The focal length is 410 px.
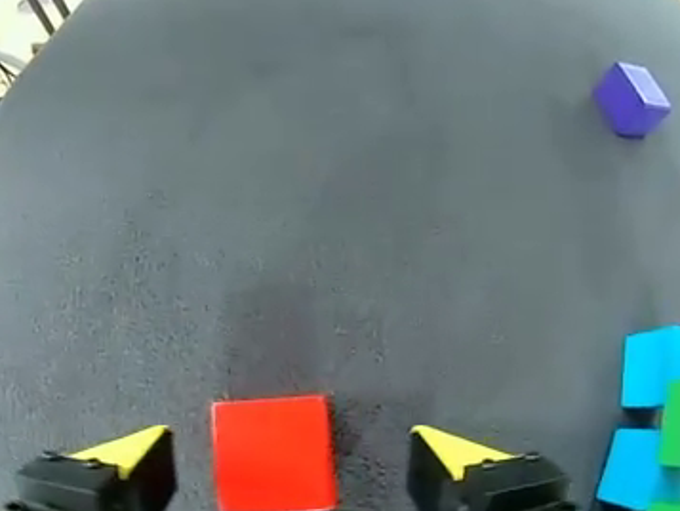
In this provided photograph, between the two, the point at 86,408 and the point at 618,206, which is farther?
the point at 618,206

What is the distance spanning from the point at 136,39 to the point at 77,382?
0.169 m

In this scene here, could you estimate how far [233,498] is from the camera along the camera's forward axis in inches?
3.23

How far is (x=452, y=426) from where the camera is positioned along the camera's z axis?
4.68 inches

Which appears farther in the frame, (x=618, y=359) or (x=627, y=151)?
(x=627, y=151)

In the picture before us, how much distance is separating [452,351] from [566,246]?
6.7 centimetres

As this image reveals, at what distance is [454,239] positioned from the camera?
14.1 cm

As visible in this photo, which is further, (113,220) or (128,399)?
(113,220)

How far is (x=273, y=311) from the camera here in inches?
5.02

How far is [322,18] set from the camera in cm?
17.8

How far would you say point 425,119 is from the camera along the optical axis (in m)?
0.159

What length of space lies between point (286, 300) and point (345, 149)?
0.203 feet

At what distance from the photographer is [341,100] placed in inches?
6.25

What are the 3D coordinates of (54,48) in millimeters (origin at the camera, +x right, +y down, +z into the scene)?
(-162, -127, 169)

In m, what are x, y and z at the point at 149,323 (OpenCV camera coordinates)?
(-0.064, 0.022, 0.123)

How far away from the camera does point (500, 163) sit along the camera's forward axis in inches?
6.09

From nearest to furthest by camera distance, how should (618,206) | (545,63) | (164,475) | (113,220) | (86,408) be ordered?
(164,475), (86,408), (113,220), (618,206), (545,63)

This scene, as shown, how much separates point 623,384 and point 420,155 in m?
0.125

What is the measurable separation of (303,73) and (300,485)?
0.510 ft

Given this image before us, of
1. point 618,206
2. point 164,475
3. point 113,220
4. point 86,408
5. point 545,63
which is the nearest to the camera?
point 164,475

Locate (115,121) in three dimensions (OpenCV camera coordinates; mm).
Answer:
(-97, -61, 150)

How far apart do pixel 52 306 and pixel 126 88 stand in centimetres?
10.4

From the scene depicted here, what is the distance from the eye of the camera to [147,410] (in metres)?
0.113
